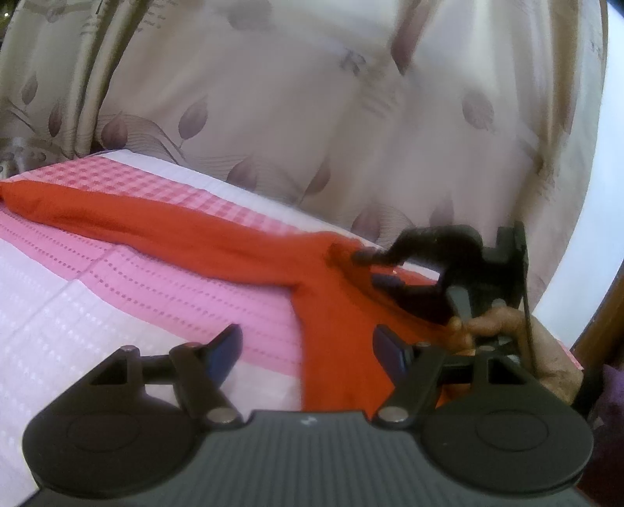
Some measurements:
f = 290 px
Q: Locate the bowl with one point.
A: Bowl not visible
Q: distance camera the spot at pixel (148, 287)
(in m)
A: Approx. 0.196 m
Q: Estimate how far from the lens the spot at pixel (126, 104) is. (in m)
A: Approx. 0.401 m
Q: Where in the image can you see a leaf-patterned curtain?
A: (296, 109)
